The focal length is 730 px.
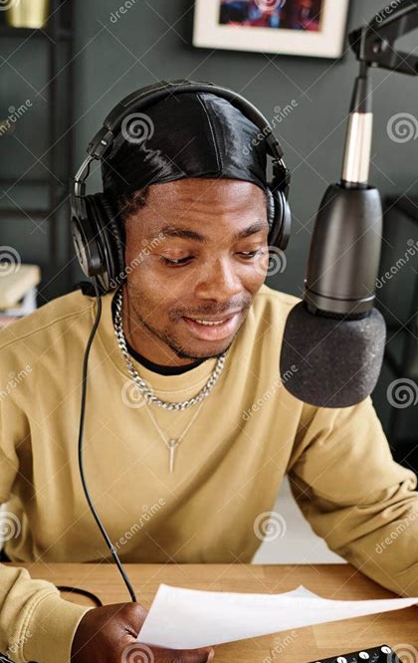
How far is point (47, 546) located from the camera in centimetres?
120

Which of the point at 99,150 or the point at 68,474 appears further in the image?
the point at 68,474

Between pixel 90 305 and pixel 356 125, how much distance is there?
69 centimetres

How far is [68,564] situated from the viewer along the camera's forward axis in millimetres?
1058

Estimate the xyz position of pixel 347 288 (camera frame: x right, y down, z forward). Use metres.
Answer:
(0.11, -0.04, 0.60)

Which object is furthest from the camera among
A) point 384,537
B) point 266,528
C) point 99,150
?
point 266,528

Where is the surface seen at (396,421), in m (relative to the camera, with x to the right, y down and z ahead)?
(0.63, 0.30, 2.47)

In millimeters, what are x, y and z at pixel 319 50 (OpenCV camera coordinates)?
(339, -860, 2239)

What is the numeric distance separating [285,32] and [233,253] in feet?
4.84

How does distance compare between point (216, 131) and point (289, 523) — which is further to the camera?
point (289, 523)

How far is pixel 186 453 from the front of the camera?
3.83ft

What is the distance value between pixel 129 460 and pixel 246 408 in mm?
208

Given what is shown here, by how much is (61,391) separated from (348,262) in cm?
65

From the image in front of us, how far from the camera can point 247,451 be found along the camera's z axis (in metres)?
1.19

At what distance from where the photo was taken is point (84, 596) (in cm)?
99

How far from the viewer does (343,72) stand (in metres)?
2.28

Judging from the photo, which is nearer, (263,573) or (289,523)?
(263,573)

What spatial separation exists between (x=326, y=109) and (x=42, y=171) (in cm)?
92

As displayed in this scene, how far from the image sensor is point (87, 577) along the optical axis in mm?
1024

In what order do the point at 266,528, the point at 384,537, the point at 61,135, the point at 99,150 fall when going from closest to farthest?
the point at 99,150 → the point at 384,537 → the point at 266,528 → the point at 61,135

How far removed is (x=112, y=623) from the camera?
0.86m

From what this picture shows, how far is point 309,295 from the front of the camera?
63cm

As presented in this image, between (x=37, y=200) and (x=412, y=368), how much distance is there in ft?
4.32
